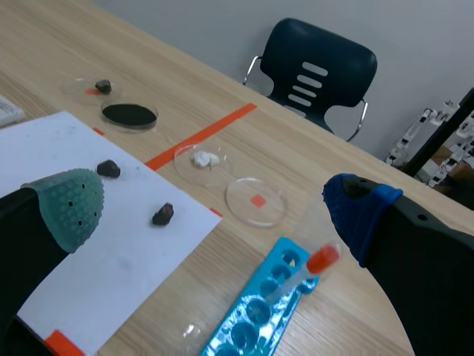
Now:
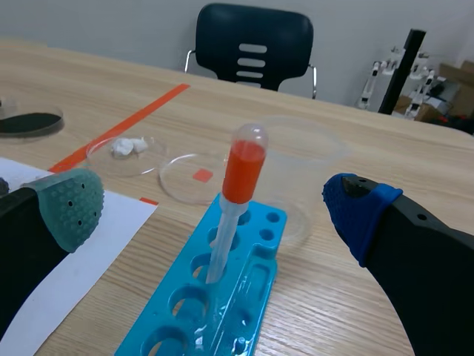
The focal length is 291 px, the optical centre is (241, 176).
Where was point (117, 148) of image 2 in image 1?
[197, 159]
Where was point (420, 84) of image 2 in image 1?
[464, 142]
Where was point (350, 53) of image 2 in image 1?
[405, 94]
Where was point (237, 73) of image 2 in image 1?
[293, 87]
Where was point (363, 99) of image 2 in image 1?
[403, 140]
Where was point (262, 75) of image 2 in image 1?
[315, 95]
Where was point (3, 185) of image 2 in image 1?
[116, 169]
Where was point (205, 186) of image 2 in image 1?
[258, 211]
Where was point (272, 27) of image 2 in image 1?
[338, 55]
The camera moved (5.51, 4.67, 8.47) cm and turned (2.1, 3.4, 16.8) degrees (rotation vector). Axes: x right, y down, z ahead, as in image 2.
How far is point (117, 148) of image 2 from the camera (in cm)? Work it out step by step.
In image 1: (197, 159)
Lens distortion: small
With the camera's turn undone = (197, 159) rotated by (-2.1, -3.4, -16.8) degrees = (178, 186)
Disparity in x = 178 - 117 = 61 px
Pixels from centre = 178 - 241 = -63 px
Depth = (focal length * move right - pixels from centre * move ahead) / disparity = (291 * 5.51 - (-63) * 8.47) / 61 = (1603.41 - (-533.61)) / 61 = 2137.02 / 61 = 35.0 cm
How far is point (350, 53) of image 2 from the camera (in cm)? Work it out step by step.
In image 1: (405, 94)
Lens distortion: small
With the camera's turn undone = (405, 94) rotated by (-2.1, -3.4, -16.8) degrees = (354, 68)
Disparity in y = 68 - 53 = 15 px
Pixels from centre = 68 - 176 = -108 px
Depth = (focal length * move down - pixels from centre * move ahead) / disparity = (291 * 4.67 - (-108) * 8.47) / 15 = (1358.97 - (-914.76)) / 15 = 2273.73 / 15 = 151.6 cm
